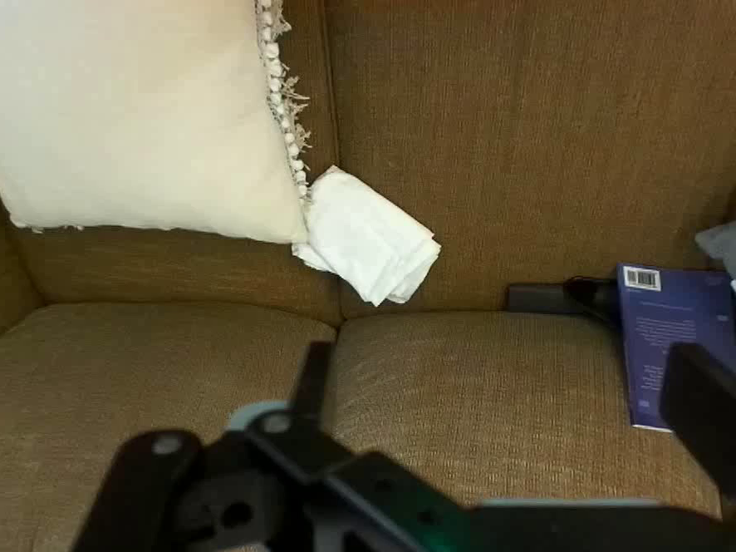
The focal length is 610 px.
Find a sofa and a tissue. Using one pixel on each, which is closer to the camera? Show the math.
Sofa: at (552, 150), depth ~ 77.1 cm
Tissue: at (372, 237), depth ~ 85.6 cm
Comparison: 77.1 < 85.6
Closer: sofa
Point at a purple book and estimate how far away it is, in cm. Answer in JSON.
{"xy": [664, 317], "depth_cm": 76.4}
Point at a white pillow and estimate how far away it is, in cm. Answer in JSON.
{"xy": [129, 107], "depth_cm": 71.3}
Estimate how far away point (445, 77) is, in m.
0.751
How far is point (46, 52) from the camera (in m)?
0.686
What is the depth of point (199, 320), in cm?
96.2
